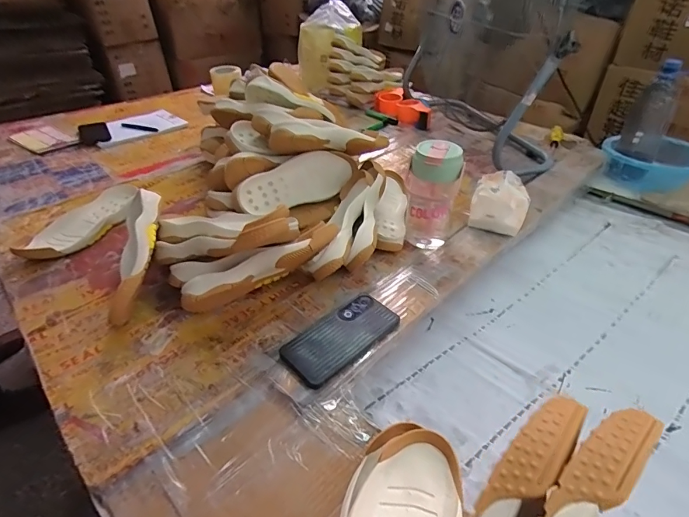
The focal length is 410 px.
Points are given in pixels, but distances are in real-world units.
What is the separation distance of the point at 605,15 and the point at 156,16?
2284 mm

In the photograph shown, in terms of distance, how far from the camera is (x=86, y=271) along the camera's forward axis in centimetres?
71.6

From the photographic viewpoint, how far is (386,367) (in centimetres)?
60.3

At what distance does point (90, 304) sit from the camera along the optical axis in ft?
2.10

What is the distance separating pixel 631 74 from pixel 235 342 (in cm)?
200.6

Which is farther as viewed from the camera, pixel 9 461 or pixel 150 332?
pixel 9 461

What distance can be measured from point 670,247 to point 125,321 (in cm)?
102.3

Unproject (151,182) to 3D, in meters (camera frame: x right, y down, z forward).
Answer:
(-0.481, -0.190, 1.011)

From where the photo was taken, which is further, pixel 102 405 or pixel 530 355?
pixel 530 355

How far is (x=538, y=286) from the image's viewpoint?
74.1 cm

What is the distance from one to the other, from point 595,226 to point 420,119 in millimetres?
595

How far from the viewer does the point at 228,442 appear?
469 mm

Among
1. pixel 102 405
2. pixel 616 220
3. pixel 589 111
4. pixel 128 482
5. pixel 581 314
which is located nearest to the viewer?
pixel 128 482

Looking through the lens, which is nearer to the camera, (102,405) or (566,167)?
(102,405)

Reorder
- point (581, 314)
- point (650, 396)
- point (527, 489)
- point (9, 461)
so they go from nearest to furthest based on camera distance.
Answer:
point (527, 489) → point (650, 396) → point (581, 314) → point (9, 461)

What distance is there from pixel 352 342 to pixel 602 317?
1.450 feet

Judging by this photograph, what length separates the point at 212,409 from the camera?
498 mm

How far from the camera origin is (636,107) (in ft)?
3.13

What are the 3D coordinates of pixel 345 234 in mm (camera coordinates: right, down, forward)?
(1, -40, 677)

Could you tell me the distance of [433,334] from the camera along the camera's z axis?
655 mm

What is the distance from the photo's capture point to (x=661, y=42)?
159.1cm

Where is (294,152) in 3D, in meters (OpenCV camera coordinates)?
(-0.092, -0.196, 0.750)

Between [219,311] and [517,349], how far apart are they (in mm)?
467
